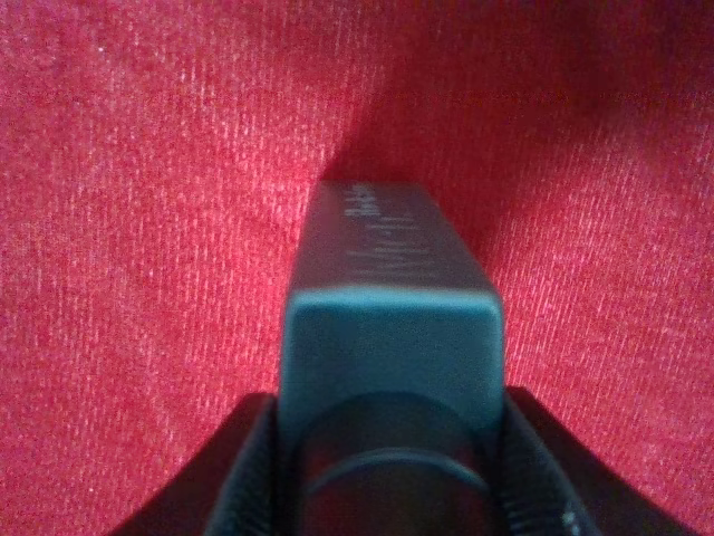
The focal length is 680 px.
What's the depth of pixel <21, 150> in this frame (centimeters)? 19.6 cm.
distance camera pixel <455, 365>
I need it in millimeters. 106 mm.
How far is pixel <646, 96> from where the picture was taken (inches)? 7.5 in.
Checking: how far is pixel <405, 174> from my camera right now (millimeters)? 198 mm.
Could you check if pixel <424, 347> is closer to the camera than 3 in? No.
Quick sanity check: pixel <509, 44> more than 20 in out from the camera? No.
